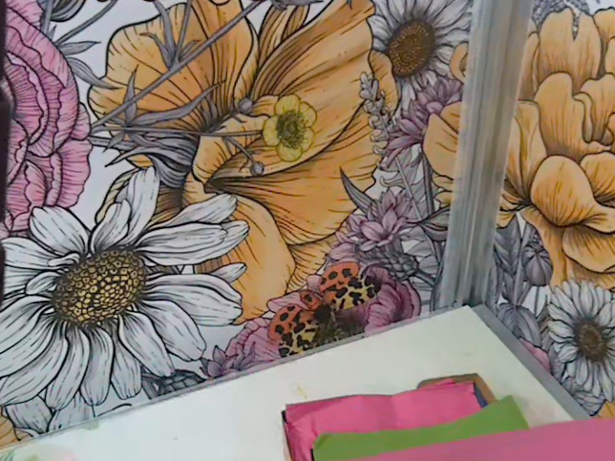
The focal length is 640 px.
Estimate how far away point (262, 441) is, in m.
0.676
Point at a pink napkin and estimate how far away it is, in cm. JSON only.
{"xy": [434, 404], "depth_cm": 63.7}
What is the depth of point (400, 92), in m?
0.676
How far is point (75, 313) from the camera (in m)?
0.693
